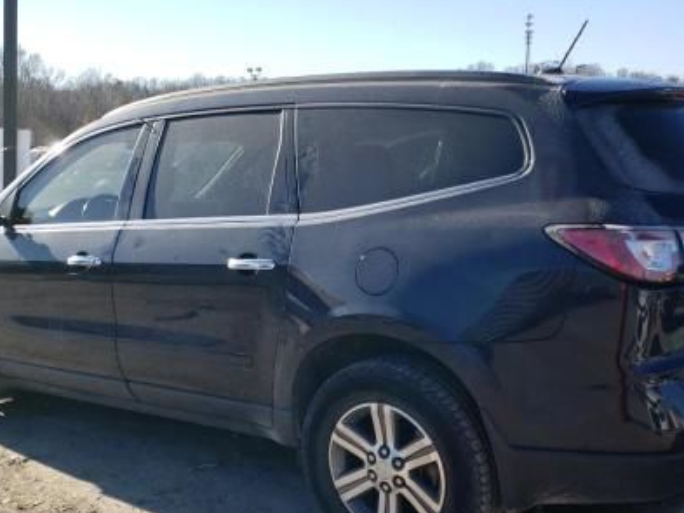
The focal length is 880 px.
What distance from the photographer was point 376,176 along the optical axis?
11.6ft

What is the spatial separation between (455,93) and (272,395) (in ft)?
4.79

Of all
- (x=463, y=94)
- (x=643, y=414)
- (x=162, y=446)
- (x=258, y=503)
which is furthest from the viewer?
(x=162, y=446)

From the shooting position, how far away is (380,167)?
3547mm

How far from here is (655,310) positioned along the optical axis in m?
2.86

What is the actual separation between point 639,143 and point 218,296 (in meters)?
1.83

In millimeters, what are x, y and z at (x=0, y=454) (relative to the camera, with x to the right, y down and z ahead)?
(-1915, 1112, 4844)

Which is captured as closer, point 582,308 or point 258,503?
point 582,308

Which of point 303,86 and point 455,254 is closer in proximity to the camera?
point 455,254

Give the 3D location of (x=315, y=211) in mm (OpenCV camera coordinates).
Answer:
(-108, -185, 3635)

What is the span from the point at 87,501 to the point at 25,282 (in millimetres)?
1310

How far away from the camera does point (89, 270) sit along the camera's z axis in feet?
14.5

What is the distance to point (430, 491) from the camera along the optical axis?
325 cm

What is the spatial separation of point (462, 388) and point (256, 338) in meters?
0.99

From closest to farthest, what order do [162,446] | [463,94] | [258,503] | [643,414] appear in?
[643,414] → [463,94] → [258,503] → [162,446]

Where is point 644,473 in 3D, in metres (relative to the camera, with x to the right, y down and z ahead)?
(1.01, 0.72, 2.90)

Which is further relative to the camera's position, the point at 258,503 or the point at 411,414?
the point at 258,503

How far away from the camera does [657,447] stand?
288cm

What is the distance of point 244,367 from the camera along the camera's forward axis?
382cm

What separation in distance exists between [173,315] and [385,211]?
4.01 feet

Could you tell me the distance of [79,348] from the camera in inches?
179

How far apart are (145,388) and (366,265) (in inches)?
60.0

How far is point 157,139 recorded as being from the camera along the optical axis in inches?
173
